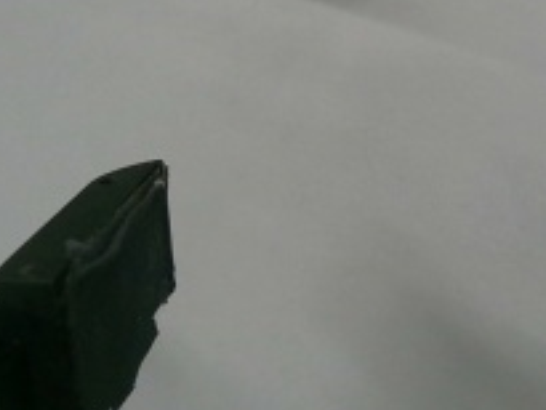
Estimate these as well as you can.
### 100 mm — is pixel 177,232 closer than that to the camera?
no

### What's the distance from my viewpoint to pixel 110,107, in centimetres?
18.4 cm

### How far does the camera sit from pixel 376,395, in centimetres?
13.1 cm

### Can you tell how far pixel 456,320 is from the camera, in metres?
0.136 m

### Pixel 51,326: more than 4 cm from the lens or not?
yes

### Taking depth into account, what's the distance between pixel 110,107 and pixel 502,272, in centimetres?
12.5 cm

